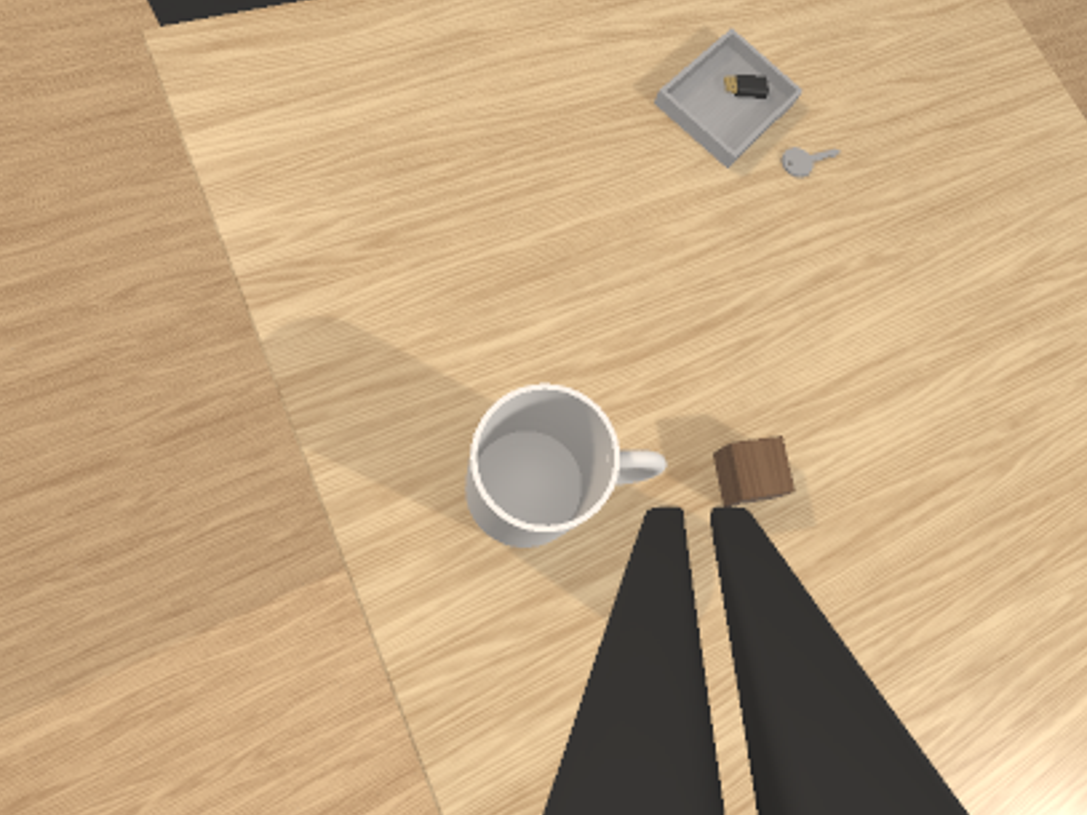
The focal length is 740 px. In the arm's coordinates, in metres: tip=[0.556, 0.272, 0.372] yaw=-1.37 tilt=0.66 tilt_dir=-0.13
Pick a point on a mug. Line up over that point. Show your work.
Mug: pixel (546, 466)
Where the gripper would land if it went straight down: (517, 580)
Offset right in the picture ~ 0.015 m
Offset up in the picture ~ 0.069 m
Picture right, in the arm's axes = (cos(yaw), sin(yaw)) = (cos(-1.37), sin(-1.37)) = (0.199, -0.980)
Picture up, in the arm's axes = (-sin(yaw), cos(yaw)) = (0.980, 0.199)
Move = offset right * picture right + offset up * picture up = 0.015 * (0.199, -0.980) + 0.069 * (0.980, 0.199) = (0.071, -0.001) m
New position = tip + move = (0.556, 0.272) + (0.071, -0.001) = (0.627, 0.271) m
Distance to move = sqrt(0.071**2 + (-0.001)**2) = 0.071 m
Lined up already (within 0.02 m)? 0.071 >= 0.02, so no
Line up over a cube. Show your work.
Cube: pixel (754, 471)
Where the gripper would land if it went straight down: (517, 580)
Offset right in the picture ~ 0.143 m
Offset up in the picture ~ 0.066 m
Picture right, in the arm's axes = (cos(yaw), sin(yaw)) = (cos(-1.37), sin(-1.37)) = (0.199, -0.980)
Picture up, in the arm's axes = (-sin(yaw), cos(yaw)) = (0.980, 0.199)
Move = offset right * picture right + offset up * picture up = 0.143 * (0.199, -0.980) + 0.066 * (0.980, 0.199) = (0.093, -0.127) m
New position = tip + move = (0.556, 0.272) + (0.093, -0.127) = (0.649, 0.145) m
Distance to move = sqrt(0.093**2 + (-0.127)**2) = 0.157 m
Lined up already (within 0.02 m)? 0.157 >= 0.02, so no
